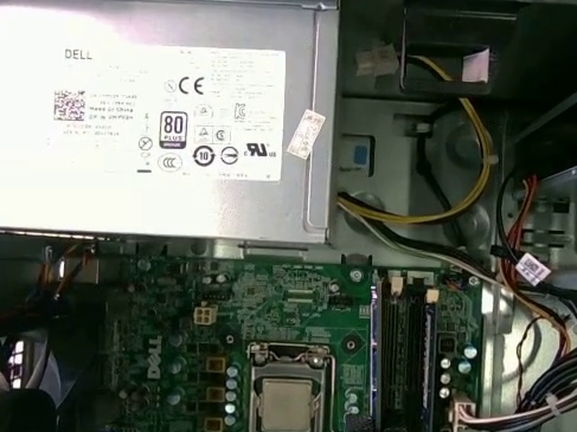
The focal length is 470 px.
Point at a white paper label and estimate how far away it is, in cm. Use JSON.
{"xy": [167, 116], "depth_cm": 15.0}
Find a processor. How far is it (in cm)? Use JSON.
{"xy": [289, 408], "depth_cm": 28.6}
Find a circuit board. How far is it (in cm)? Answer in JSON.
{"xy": [186, 329], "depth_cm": 28.5}
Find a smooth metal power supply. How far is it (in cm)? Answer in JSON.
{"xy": [43, 198], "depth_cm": 15.0}
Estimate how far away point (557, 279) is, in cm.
21.7
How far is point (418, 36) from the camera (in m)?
0.153
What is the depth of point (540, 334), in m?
0.307
